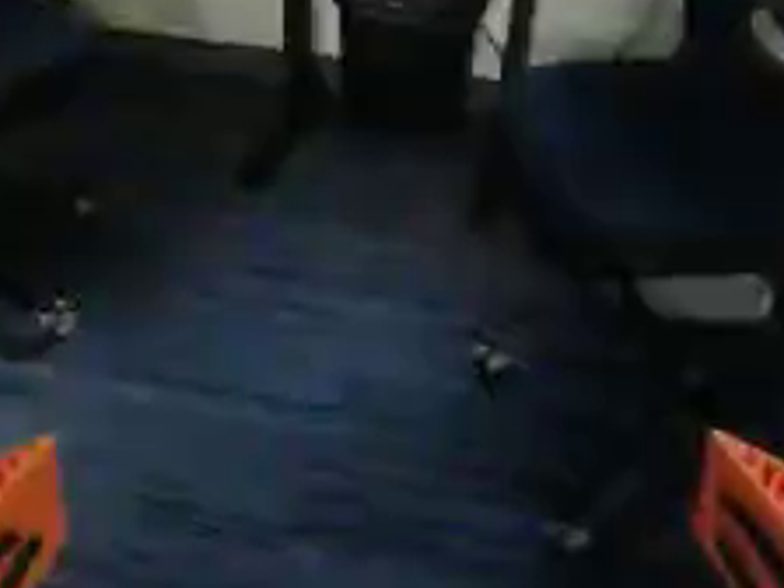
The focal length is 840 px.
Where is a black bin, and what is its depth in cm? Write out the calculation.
Pixel: (411, 8)
Edges: (344, 35), (470, 49)
Size in pixels = √((470 − 344)² + (49 − 35)²) = 127 px
Actual size ≈ 31.2 cm
Depth = focal length × actual size / size in pixels = 840 × 31.2 / 127 = 206.4 cm
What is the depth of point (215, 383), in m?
1.429
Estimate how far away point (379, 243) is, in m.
1.782
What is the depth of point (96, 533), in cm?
118.0
